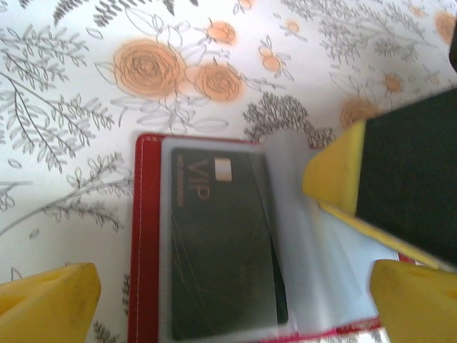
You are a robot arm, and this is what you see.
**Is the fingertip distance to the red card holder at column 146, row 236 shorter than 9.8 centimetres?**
Yes.

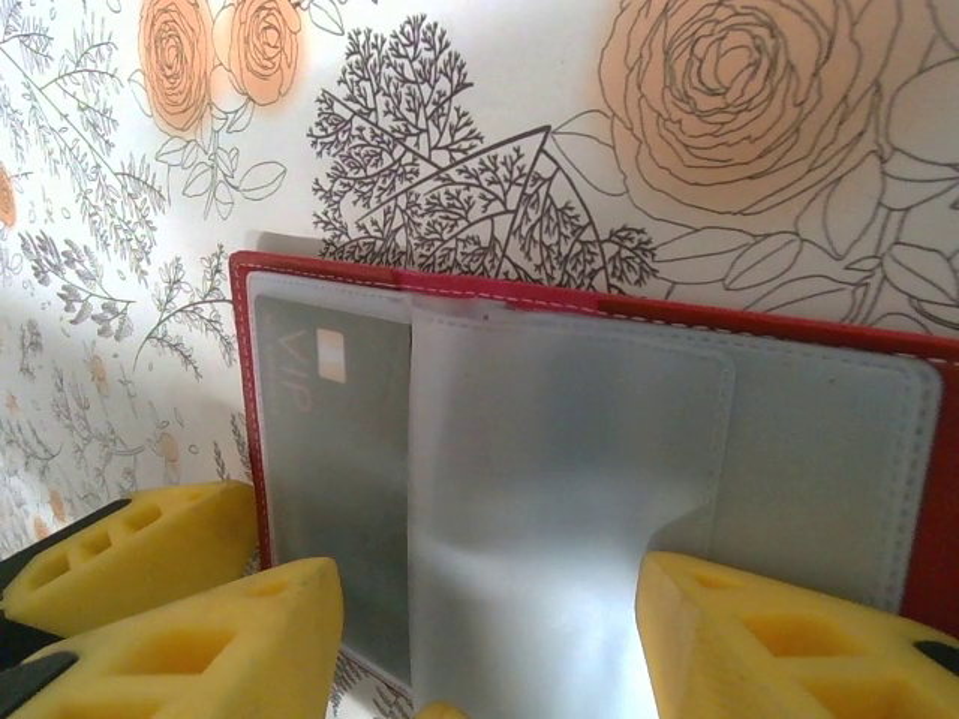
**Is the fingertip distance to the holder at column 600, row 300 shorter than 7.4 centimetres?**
Yes.

